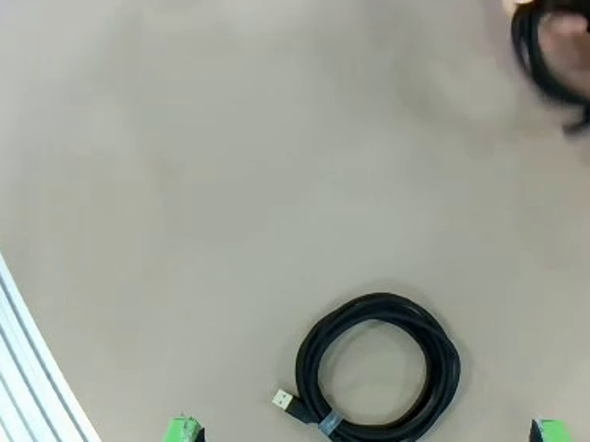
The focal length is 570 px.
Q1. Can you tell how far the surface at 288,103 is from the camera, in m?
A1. 0.513

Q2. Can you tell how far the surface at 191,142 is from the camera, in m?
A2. 0.509

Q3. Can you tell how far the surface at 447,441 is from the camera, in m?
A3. 0.413

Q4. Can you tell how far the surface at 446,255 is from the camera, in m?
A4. 0.458

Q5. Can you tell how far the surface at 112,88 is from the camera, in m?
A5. 0.537

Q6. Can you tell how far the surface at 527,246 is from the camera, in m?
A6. 0.454

